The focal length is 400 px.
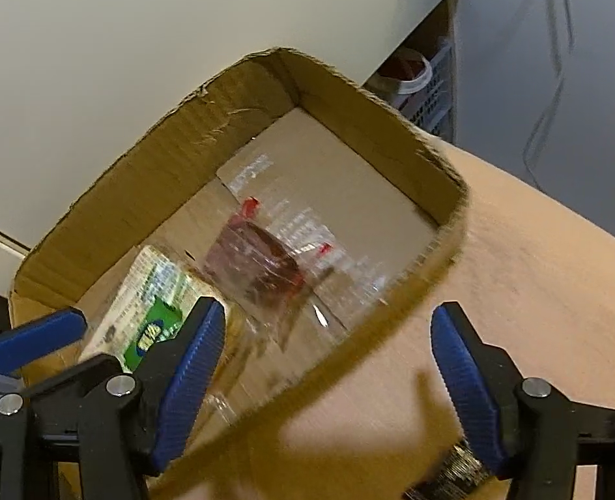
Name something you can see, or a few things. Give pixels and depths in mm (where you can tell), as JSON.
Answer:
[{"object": "shallow cardboard box", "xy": [166, 132], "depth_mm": 237}, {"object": "large clear-wrapped biscuit pack", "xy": [140, 289]}, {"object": "dark bar", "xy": [446, 478], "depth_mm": 163}, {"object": "small green candy", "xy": [156, 331]}]

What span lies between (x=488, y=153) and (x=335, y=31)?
1.876ft

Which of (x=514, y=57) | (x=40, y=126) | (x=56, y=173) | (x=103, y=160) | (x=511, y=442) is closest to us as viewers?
(x=511, y=442)

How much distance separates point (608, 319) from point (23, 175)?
36.3 cm

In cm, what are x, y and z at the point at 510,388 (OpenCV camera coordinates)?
(4.3, 3.1, 7.6)

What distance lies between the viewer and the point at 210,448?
171 mm

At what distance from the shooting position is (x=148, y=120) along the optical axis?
273mm

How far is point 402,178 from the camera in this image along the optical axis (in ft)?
0.718

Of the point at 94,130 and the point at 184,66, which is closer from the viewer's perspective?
the point at 94,130

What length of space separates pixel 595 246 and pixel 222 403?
0.232 metres

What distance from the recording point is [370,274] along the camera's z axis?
218 millimetres

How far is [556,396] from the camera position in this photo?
0.229ft

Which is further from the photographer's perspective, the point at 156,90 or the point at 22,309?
the point at 156,90

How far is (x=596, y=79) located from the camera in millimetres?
441

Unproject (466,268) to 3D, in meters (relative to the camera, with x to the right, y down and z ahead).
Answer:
(0.086, 0.011, 0.206)

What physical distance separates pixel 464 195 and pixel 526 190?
93 mm

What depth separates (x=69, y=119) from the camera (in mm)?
223

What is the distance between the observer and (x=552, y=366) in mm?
171
